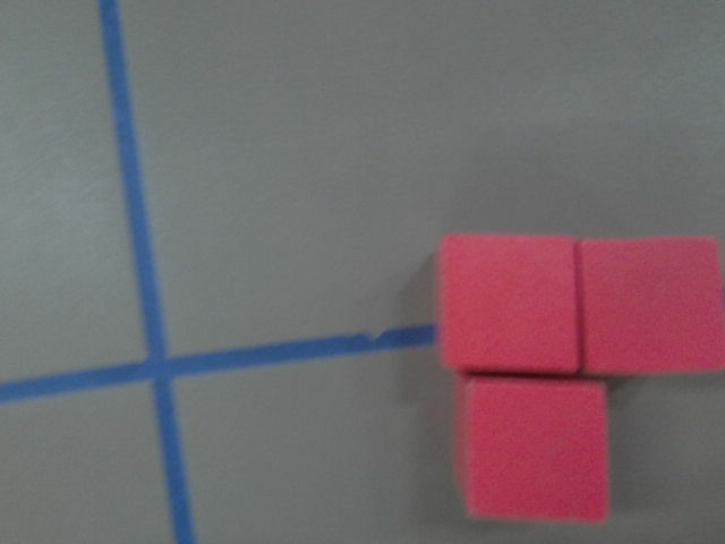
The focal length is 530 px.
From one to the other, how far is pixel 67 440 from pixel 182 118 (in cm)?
17.3

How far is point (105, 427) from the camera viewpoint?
26.3cm

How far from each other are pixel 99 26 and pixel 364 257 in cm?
18.2

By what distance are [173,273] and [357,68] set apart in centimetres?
13.6

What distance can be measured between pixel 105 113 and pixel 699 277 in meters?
0.290

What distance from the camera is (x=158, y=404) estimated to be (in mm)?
262

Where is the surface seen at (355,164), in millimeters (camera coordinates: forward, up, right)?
(259, 54, -4)

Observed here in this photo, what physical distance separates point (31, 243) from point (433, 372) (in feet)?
0.701

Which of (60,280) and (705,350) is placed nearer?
(705,350)

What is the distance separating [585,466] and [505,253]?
0.307 feet

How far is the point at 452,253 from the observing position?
230 millimetres

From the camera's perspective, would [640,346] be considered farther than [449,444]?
No

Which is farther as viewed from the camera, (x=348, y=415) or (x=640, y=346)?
(x=348, y=415)

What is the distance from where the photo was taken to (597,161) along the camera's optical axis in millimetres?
252

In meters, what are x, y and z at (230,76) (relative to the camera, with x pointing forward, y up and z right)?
(0.264, 0.099, -0.066)

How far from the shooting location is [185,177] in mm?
264

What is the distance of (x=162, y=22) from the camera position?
0.266m

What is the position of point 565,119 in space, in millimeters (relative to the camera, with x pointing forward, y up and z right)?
(254, 75, 98)

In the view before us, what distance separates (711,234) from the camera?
247mm

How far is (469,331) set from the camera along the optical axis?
0.225 m

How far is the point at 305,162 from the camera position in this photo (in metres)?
0.260
